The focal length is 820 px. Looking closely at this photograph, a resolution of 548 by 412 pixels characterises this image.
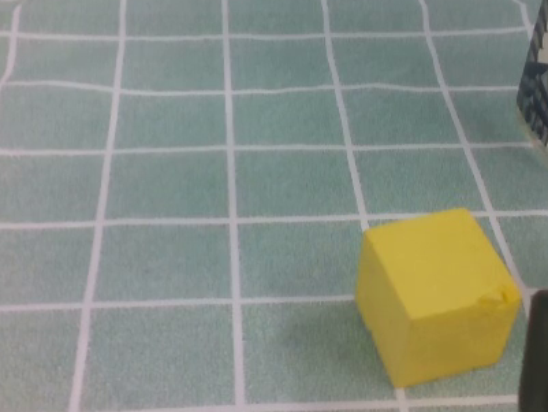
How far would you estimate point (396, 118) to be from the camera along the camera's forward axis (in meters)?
0.34

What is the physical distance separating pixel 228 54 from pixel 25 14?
0.10 m

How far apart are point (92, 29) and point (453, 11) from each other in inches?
6.88

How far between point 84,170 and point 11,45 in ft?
0.31

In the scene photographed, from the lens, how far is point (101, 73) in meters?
0.36

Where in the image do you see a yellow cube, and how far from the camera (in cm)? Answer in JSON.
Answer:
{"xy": [435, 296], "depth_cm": 22.7}

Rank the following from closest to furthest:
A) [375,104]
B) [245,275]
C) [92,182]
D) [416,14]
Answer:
[245,275] < [92,182] < [375,104] < [416,14]

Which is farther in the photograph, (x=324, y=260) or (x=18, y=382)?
(x=324, y=260)

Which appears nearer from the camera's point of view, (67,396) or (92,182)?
(67,396)

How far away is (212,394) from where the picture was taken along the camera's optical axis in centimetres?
24.6

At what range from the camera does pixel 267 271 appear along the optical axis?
281 mm

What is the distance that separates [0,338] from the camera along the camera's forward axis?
25.9 cm

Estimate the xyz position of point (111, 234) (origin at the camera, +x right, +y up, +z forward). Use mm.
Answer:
(-57, -10, 291)

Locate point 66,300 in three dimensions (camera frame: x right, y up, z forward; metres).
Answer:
(-0.067, -0.031, 0.270)

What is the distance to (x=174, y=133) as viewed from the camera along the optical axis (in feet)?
1.09

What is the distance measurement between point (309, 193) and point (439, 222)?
0.07 meters

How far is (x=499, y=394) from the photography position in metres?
0.25

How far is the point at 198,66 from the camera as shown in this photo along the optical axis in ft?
1.20
